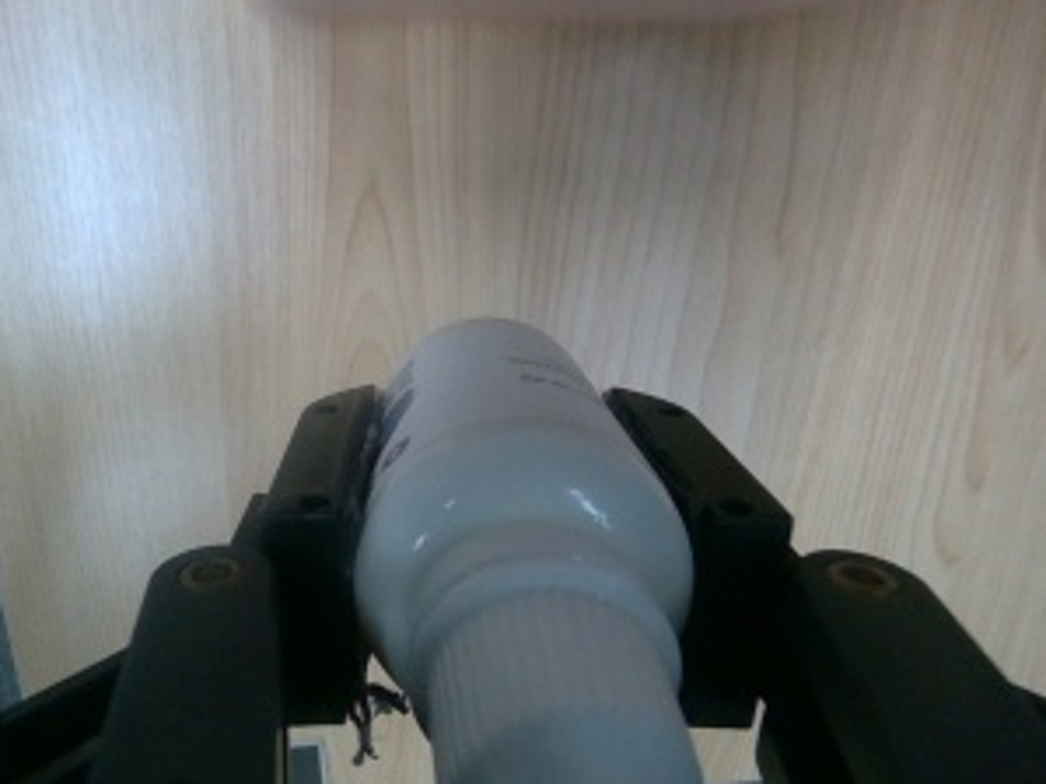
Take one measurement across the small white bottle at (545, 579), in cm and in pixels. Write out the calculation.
Real span ≈ 3.3 cm
Endpoints: (358, 589), (690, 573)
Span in pixels = √((690 − 358)² + (589 − 573)²) = 332 px
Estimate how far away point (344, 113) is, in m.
0.209
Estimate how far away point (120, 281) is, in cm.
21.9
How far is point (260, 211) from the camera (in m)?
0.216
